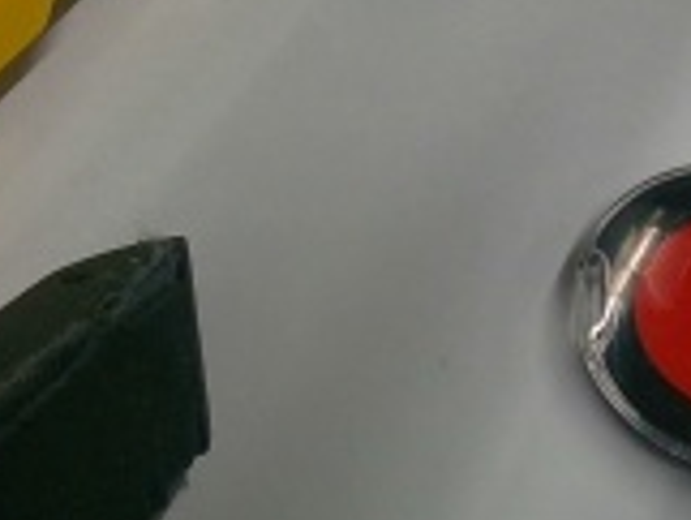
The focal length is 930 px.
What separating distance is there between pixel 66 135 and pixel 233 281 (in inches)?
2.05

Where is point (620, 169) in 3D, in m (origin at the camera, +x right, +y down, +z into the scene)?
(0.057, -0.019, 0.187)

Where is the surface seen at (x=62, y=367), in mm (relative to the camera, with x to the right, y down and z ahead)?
(-20, 8, 74)

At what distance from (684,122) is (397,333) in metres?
0.078

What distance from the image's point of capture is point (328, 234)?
189 mm

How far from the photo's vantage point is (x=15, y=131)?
211 millimetres

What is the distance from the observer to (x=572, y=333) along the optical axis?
160mm

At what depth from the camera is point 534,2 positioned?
21.4 centimetres

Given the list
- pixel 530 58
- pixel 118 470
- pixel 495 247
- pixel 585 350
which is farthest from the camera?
pixel 530 58

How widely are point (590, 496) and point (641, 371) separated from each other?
0.023 meters

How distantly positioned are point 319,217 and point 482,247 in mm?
33

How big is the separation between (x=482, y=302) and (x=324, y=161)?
0.154ft

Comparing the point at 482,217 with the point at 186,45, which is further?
the point at 186,45

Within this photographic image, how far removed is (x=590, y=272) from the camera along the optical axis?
0.540 ft

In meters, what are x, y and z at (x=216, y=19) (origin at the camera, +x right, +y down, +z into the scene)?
(-0.028, -0.055, 0.223)

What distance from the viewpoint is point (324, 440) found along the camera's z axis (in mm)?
167

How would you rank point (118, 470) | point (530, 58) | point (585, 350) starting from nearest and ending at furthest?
point (118, 470) < point (585, 350) < point (530, 58)

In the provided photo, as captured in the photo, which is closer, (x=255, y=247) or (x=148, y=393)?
(x=148, y=393)

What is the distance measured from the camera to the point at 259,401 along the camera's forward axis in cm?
17.3

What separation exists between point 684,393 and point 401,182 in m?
0.073

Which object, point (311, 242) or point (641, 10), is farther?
point (641, 10)

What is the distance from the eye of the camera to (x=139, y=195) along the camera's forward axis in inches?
7.85

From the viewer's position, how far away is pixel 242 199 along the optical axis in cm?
19.6
